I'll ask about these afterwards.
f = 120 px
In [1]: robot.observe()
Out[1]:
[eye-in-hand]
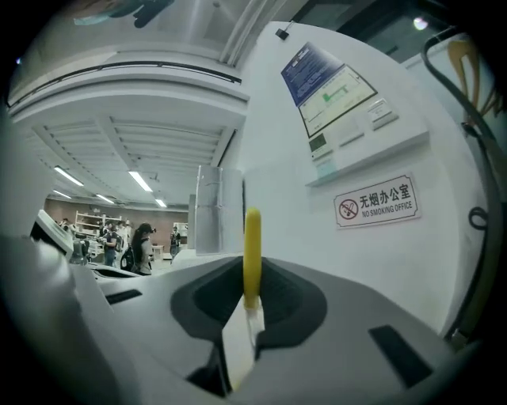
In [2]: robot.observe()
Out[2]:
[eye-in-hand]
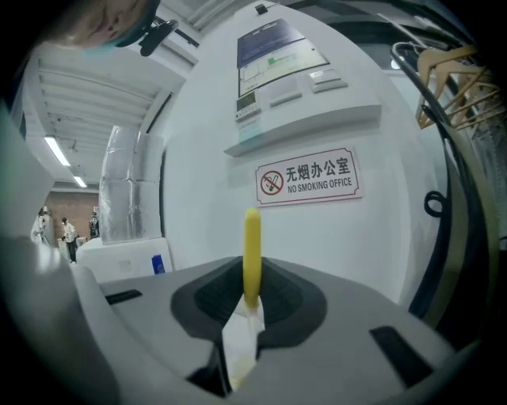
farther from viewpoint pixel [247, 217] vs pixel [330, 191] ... pixel [330, 191]
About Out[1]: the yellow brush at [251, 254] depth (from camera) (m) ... 0.092
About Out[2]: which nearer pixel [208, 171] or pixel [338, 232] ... pixel [338, 232]
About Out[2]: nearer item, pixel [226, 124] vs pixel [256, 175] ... pixel [256, 175]
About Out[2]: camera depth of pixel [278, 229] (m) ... 0.294
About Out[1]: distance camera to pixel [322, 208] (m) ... 0.415
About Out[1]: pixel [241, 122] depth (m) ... 1.265
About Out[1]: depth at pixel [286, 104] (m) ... 0.605
